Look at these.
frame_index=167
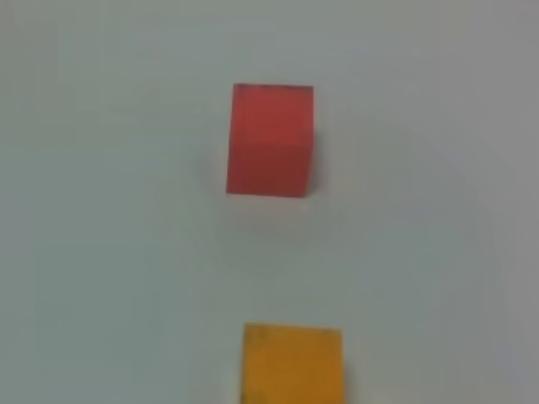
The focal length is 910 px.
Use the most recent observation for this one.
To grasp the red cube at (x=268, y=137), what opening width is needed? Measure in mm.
Around 40 millimetres
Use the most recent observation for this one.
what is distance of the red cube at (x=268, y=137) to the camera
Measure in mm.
Around 438 millimetres
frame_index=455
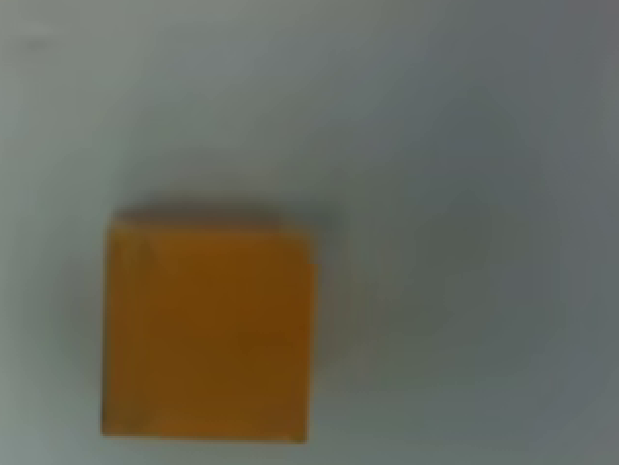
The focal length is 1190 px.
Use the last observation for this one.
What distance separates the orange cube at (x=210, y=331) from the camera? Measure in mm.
Around 221 millimetres
